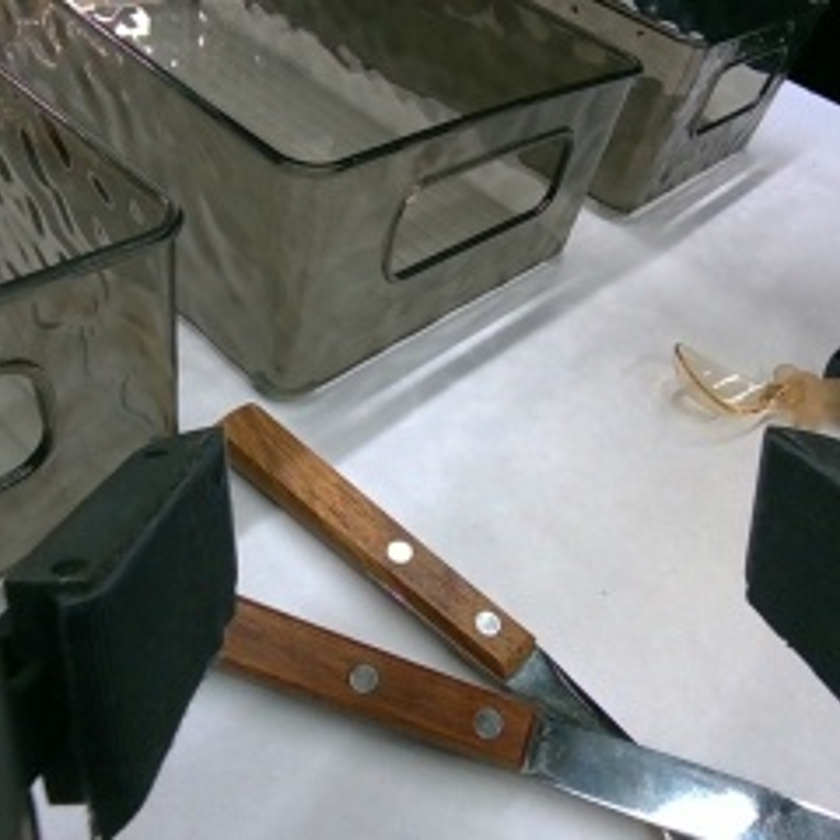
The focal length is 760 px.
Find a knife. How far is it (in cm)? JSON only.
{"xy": [295, 656], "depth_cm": 15.9}
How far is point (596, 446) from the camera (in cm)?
23.7
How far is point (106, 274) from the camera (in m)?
0.135
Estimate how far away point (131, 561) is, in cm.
6.8
